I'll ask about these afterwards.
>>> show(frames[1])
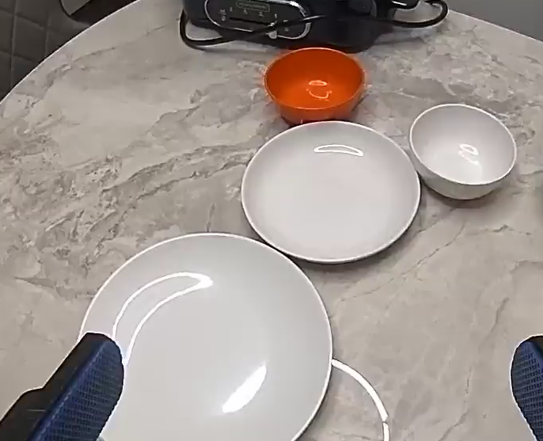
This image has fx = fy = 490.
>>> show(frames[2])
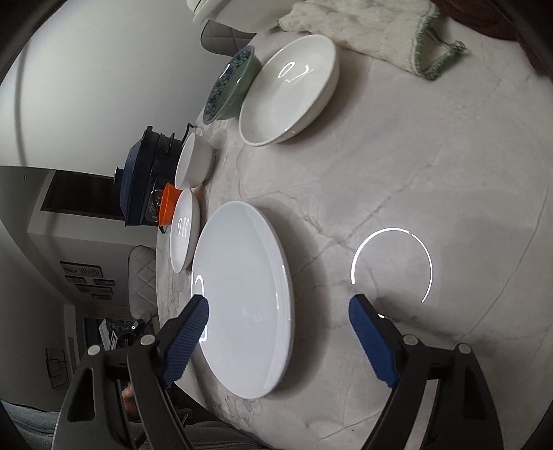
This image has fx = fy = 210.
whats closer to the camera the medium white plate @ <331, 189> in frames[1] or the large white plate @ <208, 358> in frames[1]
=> The large white plate.
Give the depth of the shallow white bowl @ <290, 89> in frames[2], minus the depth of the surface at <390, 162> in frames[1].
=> -284 millimetres.
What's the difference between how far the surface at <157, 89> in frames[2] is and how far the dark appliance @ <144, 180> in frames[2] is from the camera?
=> 202 millimetres.
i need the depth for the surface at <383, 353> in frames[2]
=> 69 millimetres.
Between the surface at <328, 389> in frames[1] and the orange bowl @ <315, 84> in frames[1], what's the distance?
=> 350 millimetres.
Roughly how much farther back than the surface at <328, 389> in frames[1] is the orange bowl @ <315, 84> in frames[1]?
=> 187 millimetres.
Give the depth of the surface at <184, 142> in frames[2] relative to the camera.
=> 540 millimetres.
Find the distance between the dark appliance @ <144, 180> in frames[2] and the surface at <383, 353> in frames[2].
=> 635 millimetres.
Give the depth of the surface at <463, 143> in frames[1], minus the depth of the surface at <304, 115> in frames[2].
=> 342 millimetres.
